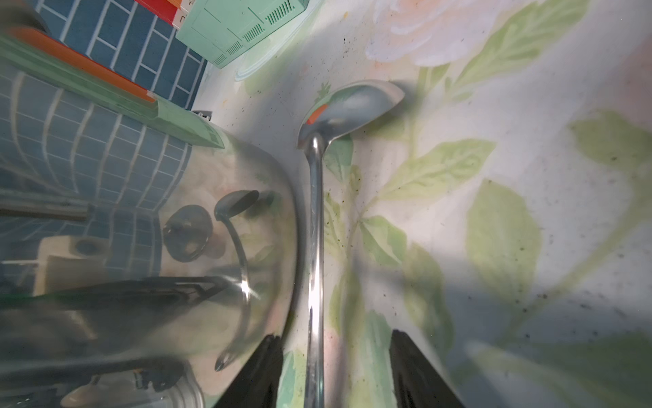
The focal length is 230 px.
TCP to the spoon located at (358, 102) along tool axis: 7.4 cm
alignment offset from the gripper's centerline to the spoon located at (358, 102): 1.5 cm to the right / 8.1 cm up
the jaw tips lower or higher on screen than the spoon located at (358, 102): lower
